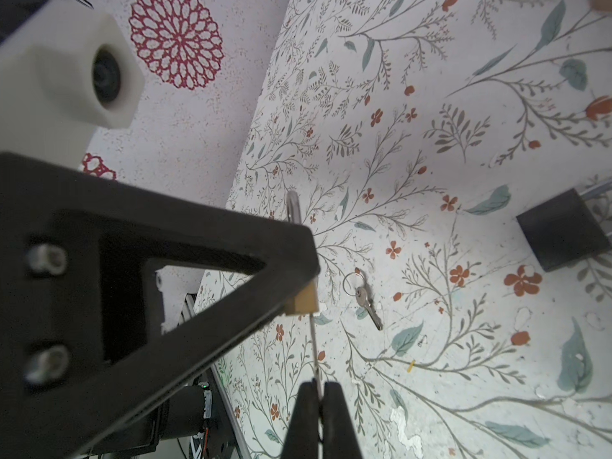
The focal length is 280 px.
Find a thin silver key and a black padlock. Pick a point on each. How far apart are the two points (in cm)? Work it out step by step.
Thin silver key: pixel (362, 295), depth ≈ 24.3 cm
Black padlock: pixel (565, 237), depth ≈ 13.8 cm
Gap across the image ≈ 9.7 cm
Depth gap = 24.3 − 13.8 = 10.5 cm
Straight-line distance = √(gap across the image² + depth gap²) = √(9.7² + 10.5²) = 14.3 cm
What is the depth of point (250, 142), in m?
0.573
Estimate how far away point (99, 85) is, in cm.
10.7
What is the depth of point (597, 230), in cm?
13.0
